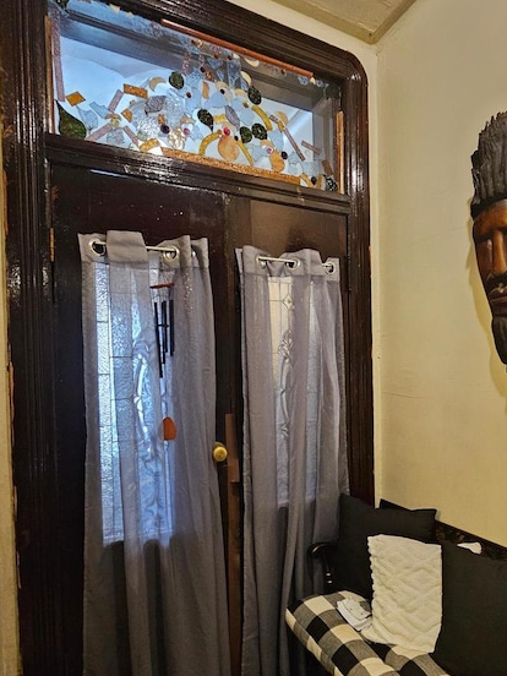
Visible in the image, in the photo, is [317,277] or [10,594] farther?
[317,277]

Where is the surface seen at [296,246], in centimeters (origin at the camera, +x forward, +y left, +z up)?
(191, -21, 39)

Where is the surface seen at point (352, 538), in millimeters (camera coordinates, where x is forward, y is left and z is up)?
(1719, -429, -865)

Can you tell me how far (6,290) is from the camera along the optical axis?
1.51 meters

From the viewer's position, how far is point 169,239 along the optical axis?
1.69 m

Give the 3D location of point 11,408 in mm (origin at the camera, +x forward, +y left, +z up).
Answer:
(1476, 766, -239)

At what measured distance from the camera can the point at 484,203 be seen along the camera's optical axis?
4.79ft

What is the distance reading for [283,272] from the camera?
183 cm

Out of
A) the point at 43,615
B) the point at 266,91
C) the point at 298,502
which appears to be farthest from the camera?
the point at 266,91

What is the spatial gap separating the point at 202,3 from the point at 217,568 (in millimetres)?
2230

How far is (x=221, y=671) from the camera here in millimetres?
1536

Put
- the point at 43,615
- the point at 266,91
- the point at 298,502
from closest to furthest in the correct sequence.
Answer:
1. the point at 43,615
2. the point at 298,502
3. the point at 266,91

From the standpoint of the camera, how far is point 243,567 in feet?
5.54

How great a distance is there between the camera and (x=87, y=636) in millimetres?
1455

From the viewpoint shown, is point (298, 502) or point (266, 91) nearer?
point (298, 502)

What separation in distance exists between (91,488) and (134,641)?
542 mm

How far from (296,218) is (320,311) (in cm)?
43

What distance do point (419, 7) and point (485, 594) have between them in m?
2.33

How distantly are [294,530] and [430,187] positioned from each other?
1564 millimetres

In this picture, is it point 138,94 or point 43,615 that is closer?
point 43,615

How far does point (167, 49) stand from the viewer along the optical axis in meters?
1.87

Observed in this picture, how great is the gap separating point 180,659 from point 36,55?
2.14 m

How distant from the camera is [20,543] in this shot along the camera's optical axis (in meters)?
1.45
